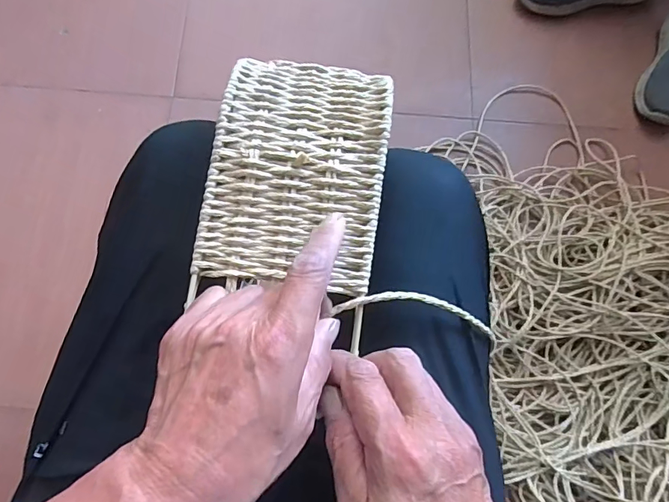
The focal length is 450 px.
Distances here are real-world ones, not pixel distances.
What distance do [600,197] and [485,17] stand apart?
0.43 meters

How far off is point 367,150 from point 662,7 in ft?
3.30

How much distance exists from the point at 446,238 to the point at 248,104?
169mm

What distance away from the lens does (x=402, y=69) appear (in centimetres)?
94.8

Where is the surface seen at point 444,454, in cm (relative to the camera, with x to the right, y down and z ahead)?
(5.7, 10.6, 24.3)

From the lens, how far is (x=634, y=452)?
70.9 cm

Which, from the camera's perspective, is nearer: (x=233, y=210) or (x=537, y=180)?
(x=233, y=210)

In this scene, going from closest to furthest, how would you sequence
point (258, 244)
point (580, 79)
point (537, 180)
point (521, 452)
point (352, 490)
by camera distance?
1. point (352, 490)
2. point (258, 244)
3. point (521, 452)
4. point (537, 180)
5. point (580, 79)

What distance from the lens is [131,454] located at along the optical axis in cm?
21.7

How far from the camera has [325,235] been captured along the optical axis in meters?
0.27

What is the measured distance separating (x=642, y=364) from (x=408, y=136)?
533mm

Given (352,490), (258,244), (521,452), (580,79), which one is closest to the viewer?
(352,490)

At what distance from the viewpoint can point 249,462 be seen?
21.3 cm

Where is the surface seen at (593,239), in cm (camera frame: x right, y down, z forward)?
(42.4, -1.9, 79.1)

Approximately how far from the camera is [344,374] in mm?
266

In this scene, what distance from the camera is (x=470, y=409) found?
0.33 meters

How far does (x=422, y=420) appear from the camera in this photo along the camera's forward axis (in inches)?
9.96

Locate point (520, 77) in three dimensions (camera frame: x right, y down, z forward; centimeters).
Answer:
(37.4, -35.3, 96.1)

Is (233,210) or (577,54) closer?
(233,210)

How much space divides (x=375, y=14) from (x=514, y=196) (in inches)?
19.08

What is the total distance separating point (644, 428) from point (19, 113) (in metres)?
1.18

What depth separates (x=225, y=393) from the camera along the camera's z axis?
0.21 metres

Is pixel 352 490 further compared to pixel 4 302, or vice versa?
pixel 4 302
